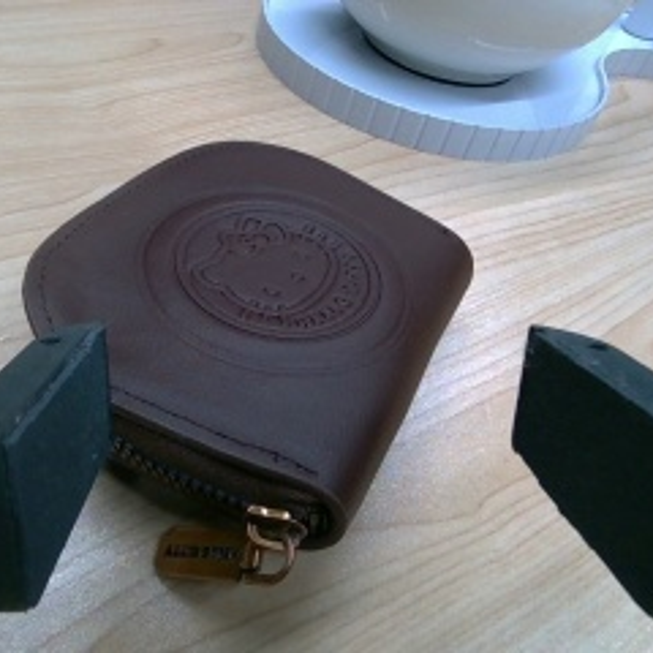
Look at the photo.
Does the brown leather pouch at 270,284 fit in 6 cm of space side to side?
no
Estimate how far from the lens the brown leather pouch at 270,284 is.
I'd say 135 mm.
